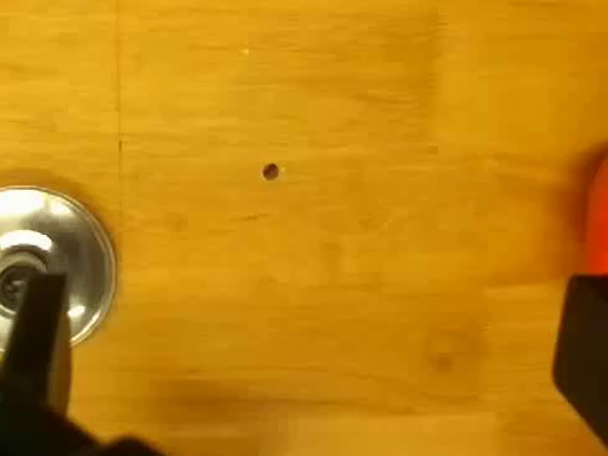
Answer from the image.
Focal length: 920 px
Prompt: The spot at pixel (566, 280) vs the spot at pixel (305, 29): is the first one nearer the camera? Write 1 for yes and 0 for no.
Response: 0

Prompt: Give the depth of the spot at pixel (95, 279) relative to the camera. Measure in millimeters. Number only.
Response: 464

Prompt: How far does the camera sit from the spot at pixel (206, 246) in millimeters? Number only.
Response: 488

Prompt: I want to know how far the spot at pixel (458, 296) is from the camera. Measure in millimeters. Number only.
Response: 527

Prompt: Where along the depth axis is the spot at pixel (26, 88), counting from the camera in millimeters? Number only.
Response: 445

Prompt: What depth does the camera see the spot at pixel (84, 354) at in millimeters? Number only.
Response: 492

